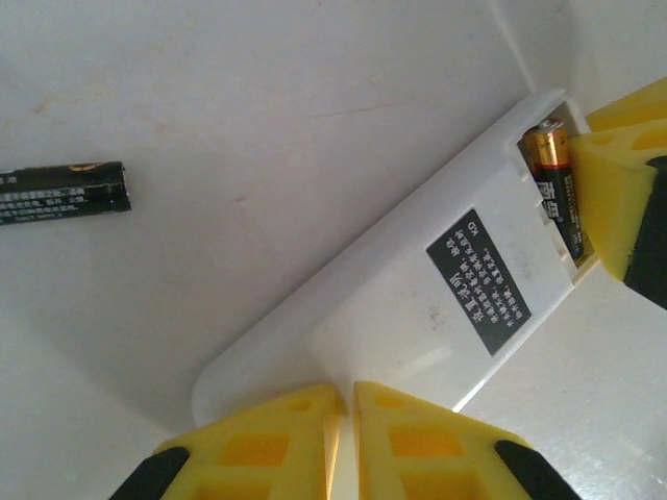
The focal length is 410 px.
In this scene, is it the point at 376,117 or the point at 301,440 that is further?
the point at 376,117

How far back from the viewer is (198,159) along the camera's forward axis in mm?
92

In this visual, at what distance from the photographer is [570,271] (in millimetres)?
117

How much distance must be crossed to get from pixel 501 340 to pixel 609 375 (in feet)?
0.28

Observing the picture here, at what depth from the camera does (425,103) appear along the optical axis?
113mm

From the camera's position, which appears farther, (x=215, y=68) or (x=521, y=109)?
(x=521, y=109)

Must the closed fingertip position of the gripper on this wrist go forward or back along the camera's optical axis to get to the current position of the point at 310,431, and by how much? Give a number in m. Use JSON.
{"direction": "back", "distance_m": 0.025}

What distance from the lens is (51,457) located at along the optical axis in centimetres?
8.7

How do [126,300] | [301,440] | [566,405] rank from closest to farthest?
[301,440] < [126,300] < [566,405]

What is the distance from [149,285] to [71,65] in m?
0.05

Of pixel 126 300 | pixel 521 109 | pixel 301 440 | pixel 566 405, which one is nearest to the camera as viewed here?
pixel 301 440

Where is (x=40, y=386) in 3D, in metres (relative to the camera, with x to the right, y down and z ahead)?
(-0.062, 0.029, 0.085)

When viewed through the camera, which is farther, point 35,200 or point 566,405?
point 566,405

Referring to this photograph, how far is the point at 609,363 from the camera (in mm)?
159

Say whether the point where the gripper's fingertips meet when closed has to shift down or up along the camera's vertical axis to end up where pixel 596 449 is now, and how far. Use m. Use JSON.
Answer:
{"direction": "down", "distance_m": 0.045}

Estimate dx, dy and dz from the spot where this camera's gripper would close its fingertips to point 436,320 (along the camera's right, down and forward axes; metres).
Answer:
(0.023, -0.018, 0.007)

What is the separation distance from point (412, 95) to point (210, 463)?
98mm

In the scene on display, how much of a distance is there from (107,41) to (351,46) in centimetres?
5.5

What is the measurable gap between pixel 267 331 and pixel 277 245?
0.02 metres

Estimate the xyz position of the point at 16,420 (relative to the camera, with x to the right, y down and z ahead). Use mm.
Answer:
(-66, 35, 84)

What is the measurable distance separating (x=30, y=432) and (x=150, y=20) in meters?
0.09

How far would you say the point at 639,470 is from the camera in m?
0.18

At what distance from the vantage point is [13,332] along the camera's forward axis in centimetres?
8.2

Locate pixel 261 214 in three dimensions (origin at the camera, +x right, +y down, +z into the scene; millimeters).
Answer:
(-18, -8, 99)

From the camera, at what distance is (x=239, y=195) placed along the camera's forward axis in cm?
9.6

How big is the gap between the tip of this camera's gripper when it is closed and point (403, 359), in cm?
1.8

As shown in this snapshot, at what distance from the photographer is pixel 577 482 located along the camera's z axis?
16.0 cm
